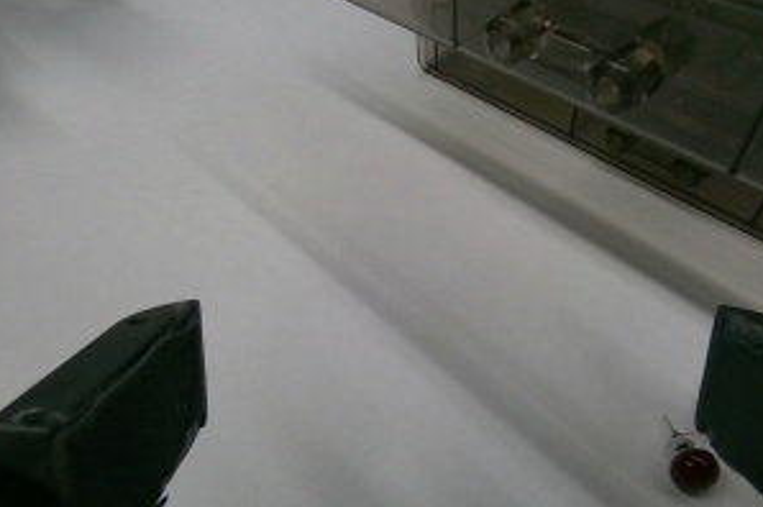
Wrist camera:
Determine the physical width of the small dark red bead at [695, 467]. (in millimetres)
11 mm
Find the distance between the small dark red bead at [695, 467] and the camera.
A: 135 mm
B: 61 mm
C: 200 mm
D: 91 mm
A
